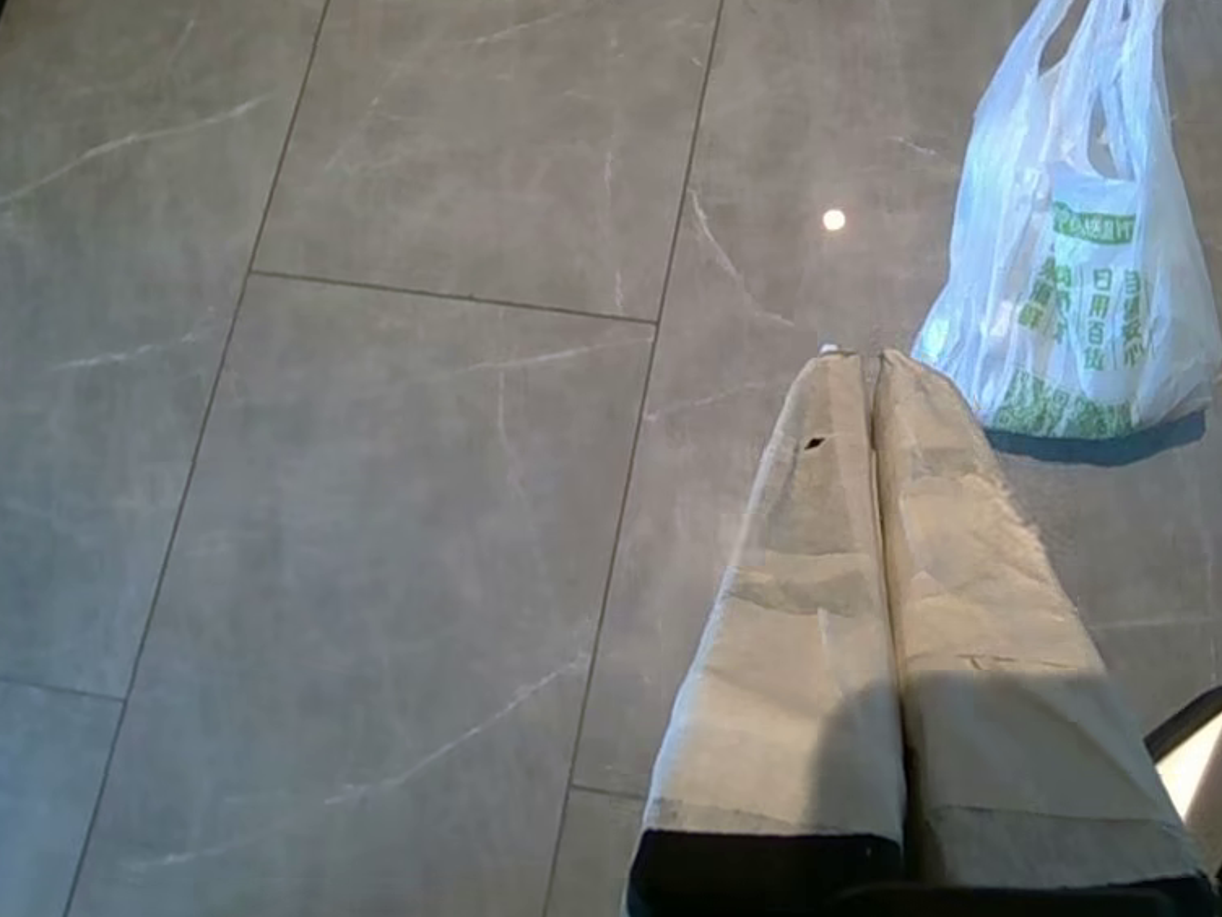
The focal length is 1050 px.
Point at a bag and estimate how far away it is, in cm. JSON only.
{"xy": [1071, 327], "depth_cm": 78.2}
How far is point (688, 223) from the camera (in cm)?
98.8
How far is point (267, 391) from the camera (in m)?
0.97
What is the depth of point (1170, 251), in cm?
73.5
